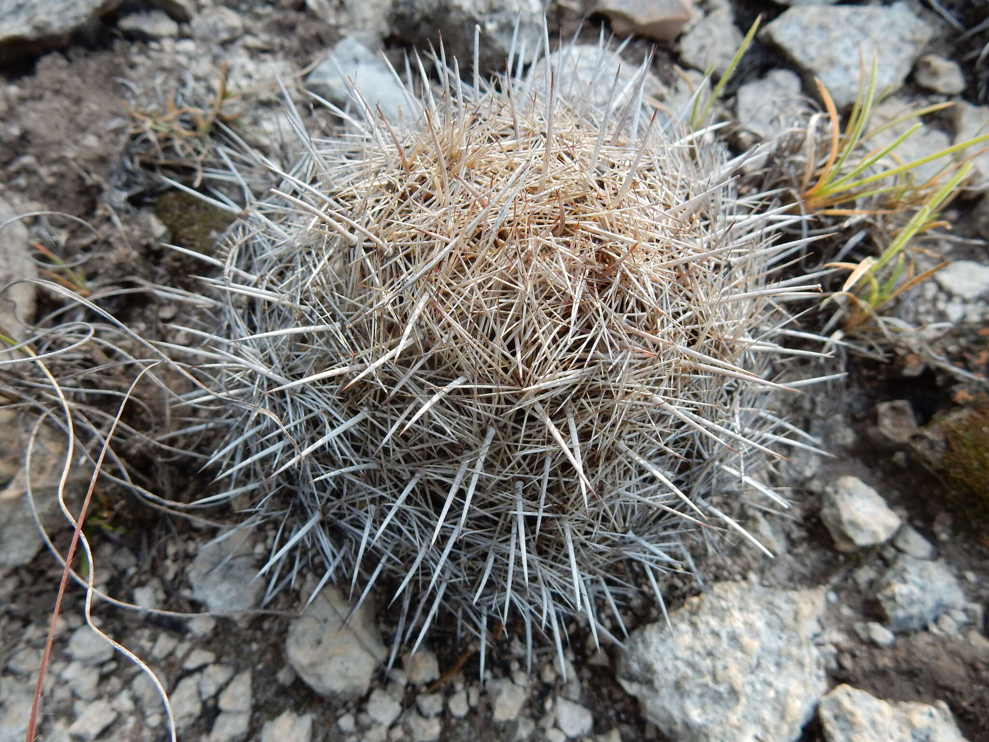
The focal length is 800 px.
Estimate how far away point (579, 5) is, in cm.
16.3
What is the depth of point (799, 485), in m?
0.14
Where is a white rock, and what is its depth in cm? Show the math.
Location: (335, 646)
Edges: (320, 591), (352, 697)
Span in the image = √((352 - 320)² + (697 - 591)²) = 111 px
Physical span ≈ 1.7 cm
Depth = focal length × physical span / span in the image = 800 × 1.7 / 111 = 12.3 cm
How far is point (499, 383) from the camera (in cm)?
9.2
